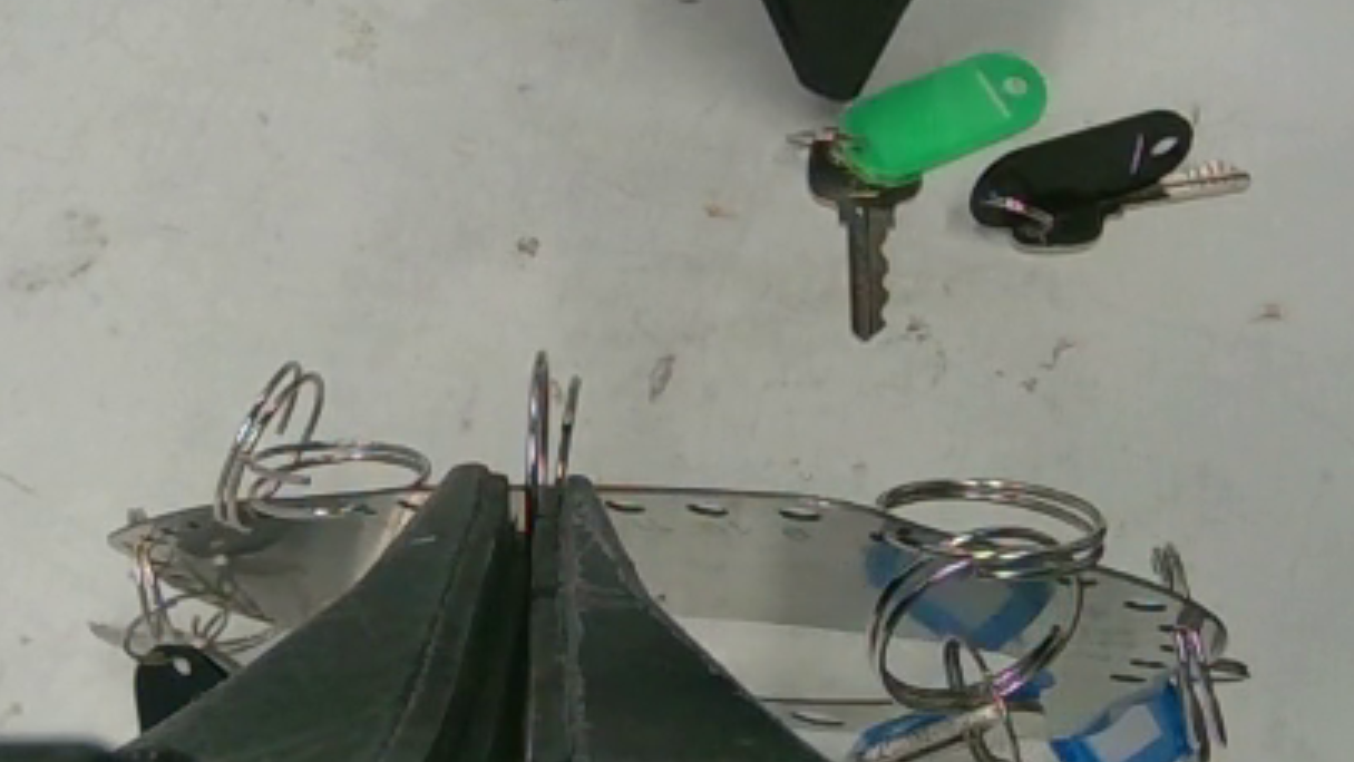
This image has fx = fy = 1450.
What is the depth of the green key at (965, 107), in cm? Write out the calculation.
True size ≈ 5.0 cm
Opposite edges: (840, 158), (1041, 77)
Apparent size = √((1041 − 840)² + (158 − 77)²) = 217 px
Distance from the camera = focal length × true size ÷ apparent size = 1450 × 5.0 ÷ 217 = 33.4 cm
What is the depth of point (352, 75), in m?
0.35
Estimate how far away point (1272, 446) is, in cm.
28.2
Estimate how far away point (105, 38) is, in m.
0.37
